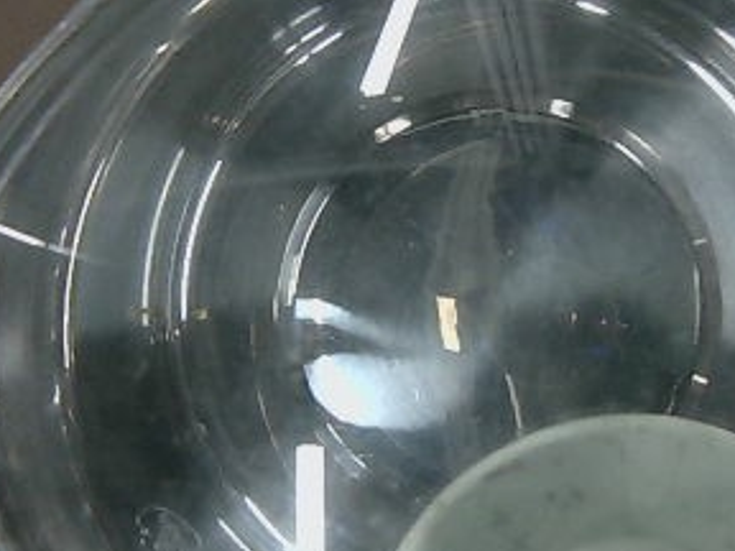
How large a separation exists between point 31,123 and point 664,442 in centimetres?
10.8

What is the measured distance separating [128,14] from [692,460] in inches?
4.24

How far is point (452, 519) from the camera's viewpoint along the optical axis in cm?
14.7

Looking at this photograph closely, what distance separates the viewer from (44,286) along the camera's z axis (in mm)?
206

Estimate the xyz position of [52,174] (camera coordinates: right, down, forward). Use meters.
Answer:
(-0.049, -0.016, 0.197)

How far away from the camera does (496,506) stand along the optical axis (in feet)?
0.477

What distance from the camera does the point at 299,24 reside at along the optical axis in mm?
200

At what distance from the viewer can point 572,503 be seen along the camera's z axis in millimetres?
142

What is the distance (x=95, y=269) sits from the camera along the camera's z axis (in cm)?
21.1

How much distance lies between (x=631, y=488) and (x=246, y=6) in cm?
10.0

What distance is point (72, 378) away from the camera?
0.216 metres

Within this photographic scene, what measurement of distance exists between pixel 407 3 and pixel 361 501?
11.0cm

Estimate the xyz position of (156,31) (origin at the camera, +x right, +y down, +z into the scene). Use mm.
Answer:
(-32, -38, 190)

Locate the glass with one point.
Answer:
(491, 312)

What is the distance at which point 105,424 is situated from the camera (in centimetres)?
22.2
